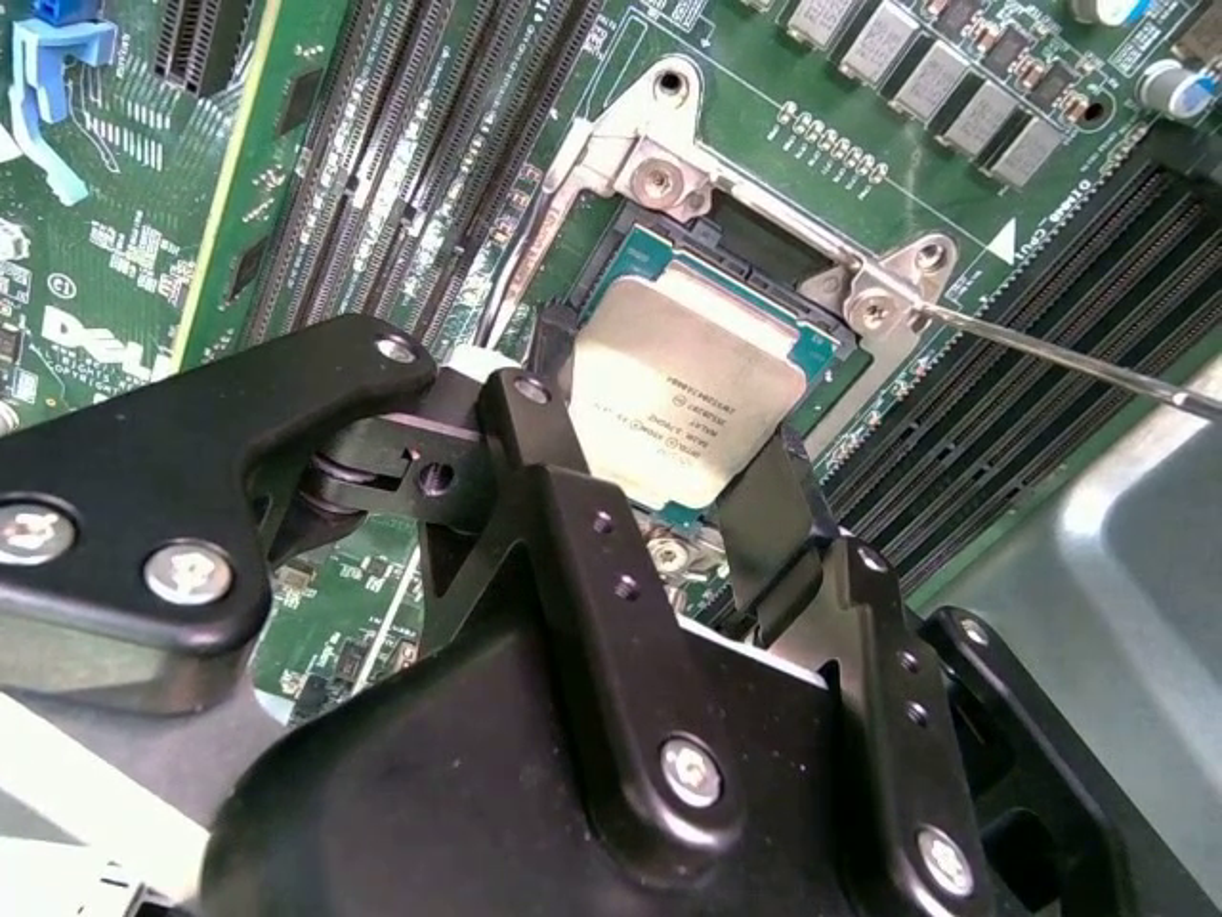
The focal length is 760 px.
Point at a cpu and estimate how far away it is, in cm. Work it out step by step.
Position in the image: (678, 384)
Edge pixels: (583, 327), (766, 437)
Size in pixels = √((766 − 583)² + (437 − 327)²) = 214 px
Actual size ≈ 4.2 cm
Distance = focal length × actual size / size in pixels = 760 × 4.2 / 214 = 14.9 cm
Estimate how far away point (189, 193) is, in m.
0.133
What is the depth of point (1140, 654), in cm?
14.0
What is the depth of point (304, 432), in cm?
8.4
